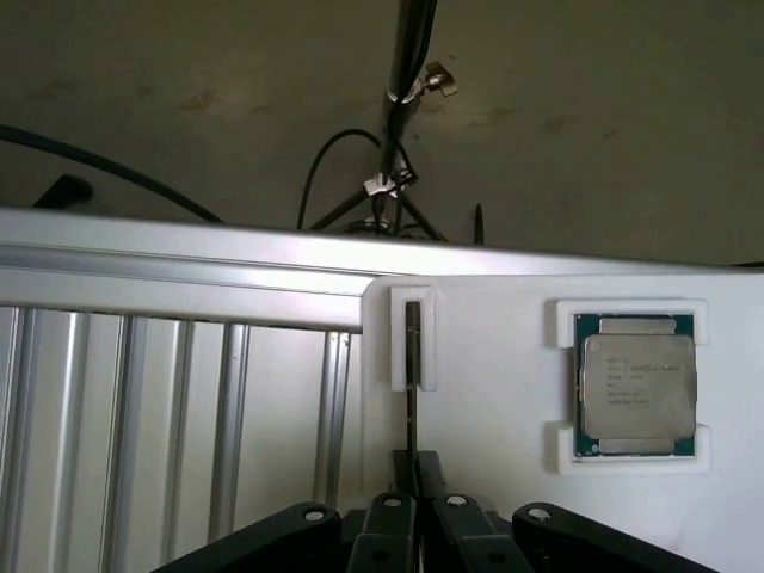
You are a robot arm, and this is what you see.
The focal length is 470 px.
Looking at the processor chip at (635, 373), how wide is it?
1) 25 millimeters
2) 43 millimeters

2

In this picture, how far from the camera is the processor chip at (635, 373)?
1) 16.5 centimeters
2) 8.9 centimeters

1

